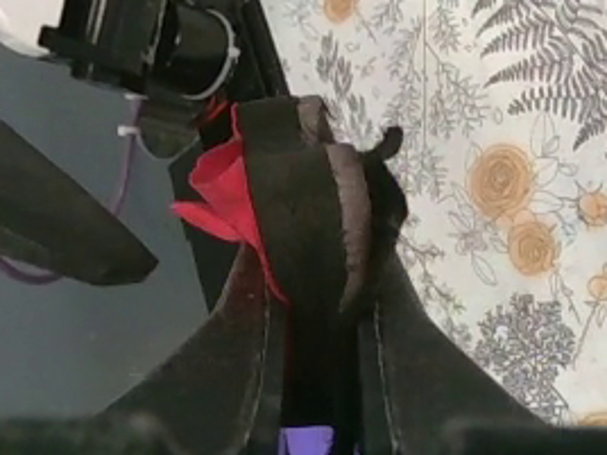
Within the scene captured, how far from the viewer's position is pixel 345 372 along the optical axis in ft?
0.362

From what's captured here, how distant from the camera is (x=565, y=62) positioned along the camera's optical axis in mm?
456

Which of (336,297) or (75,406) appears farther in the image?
(75,406)

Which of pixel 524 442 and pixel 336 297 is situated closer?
pixel 524 442

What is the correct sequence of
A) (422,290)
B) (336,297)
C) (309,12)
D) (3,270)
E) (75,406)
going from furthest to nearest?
1. (3,270)
2. (75,406)
3. (309,12)
4. (422,290)
5. (336,297)

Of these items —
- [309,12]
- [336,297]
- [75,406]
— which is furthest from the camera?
[75,406]

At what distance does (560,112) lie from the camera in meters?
0.455

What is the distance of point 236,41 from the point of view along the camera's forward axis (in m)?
0.624

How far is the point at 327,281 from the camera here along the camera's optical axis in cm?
10.9

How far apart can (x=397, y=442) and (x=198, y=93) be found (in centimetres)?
57.2

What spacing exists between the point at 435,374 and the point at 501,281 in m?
0.389

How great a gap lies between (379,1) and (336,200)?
46.3 centimetres

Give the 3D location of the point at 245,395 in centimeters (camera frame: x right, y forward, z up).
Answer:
(-0.5, 8.5, -1.5)

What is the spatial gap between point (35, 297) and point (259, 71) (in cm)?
31.2

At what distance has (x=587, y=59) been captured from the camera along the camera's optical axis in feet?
1.465

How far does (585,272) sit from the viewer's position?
437 millimetres

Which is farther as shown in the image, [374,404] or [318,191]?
[318,191]

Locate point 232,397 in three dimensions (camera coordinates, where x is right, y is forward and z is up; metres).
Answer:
(-0.006, 0.084, -0.015)

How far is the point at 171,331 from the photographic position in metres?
0.651

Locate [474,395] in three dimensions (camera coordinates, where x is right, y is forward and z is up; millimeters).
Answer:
(16, 85, -16)

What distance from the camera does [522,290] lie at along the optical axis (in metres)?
0.459

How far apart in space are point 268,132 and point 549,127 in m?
0.364
